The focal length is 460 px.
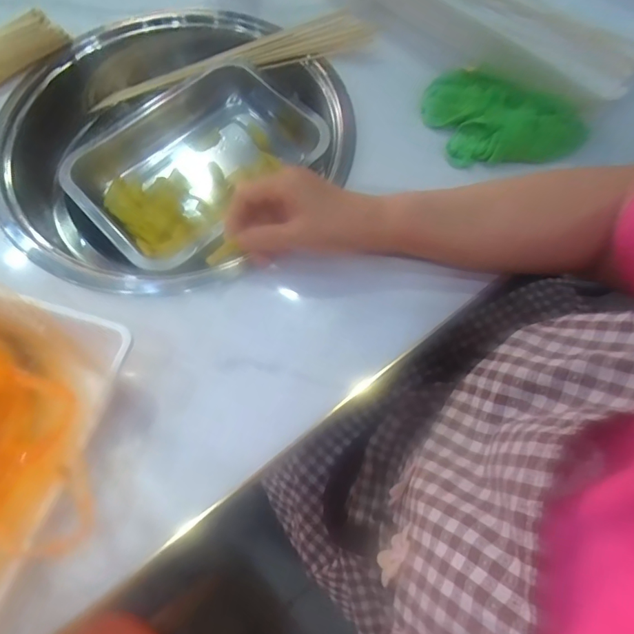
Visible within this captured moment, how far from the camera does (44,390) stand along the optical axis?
0.33 m

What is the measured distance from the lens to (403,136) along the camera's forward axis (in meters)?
0.66

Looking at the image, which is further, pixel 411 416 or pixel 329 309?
pixel 411 416

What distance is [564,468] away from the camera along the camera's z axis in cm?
23.1

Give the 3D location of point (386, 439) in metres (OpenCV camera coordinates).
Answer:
(0.078, 0.137, 0.510)

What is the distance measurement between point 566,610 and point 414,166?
617 mm

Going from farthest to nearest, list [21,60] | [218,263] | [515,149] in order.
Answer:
[21,60] → [515,149] → [218,263]

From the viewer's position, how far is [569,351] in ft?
1.03

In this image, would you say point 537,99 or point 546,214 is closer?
point 546,214

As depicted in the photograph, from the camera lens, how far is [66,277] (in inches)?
17.28

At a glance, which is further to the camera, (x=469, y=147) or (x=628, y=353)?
(x=469, y=147)

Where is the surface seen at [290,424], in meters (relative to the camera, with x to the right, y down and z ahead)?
(-0.023, 0.092, 0.391)

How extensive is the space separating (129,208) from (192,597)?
2.658ft

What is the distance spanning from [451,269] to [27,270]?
40.5cm

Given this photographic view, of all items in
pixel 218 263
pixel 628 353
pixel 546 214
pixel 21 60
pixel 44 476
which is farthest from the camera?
pixel 21 60

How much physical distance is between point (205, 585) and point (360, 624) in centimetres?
57.0

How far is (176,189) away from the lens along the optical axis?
0.53 meters

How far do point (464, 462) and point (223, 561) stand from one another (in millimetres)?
808

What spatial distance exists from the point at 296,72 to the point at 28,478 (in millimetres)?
499

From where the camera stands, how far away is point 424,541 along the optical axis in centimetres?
29.7

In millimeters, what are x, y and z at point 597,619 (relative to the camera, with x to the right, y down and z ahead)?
(122, 131, 198)

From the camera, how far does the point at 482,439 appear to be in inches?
13.23

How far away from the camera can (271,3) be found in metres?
0.67
